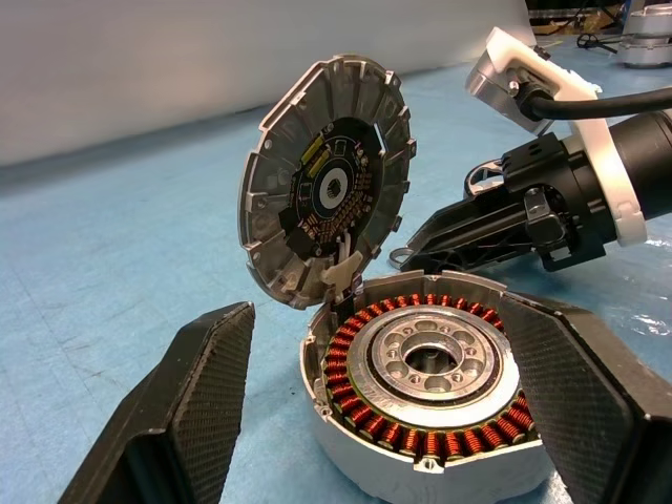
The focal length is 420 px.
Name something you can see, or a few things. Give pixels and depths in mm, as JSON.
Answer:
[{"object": "motor housing", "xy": [426, 403], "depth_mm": 122}]

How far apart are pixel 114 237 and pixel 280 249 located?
21.2 centimetres

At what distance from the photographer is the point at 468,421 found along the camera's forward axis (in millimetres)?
117

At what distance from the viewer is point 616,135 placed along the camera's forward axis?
0.170 meters

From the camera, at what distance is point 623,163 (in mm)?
164

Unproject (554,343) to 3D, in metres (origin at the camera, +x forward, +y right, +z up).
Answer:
(0.078, 0.042, -0.016)

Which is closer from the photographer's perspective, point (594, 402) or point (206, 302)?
point (594, 402)

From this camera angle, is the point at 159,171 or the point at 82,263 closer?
the point at 82,263

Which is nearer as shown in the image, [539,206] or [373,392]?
[373,392]

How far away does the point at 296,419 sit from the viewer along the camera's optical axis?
0.491ft

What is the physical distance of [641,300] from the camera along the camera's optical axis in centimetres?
19.1

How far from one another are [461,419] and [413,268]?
0.094 metres

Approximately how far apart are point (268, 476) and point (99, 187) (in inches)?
13.12

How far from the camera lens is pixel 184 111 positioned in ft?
1.709

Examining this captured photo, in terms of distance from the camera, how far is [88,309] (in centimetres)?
22.0

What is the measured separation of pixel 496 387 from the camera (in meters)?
0.125

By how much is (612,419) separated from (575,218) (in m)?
0.129

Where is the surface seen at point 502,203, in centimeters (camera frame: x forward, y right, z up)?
(19.7, 8.0, 2.6)
